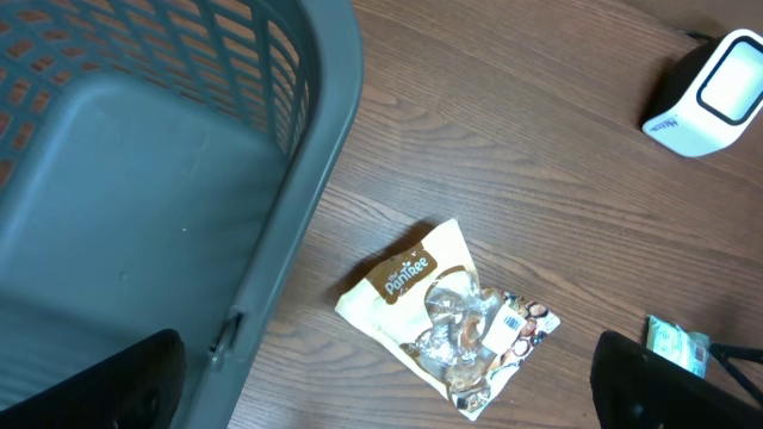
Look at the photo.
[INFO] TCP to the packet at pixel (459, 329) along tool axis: 24.9 centimetres
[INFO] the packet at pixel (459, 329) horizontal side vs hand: right
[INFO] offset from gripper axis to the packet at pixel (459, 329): right: 8.2 centimetres, down: 22.0 centimetres
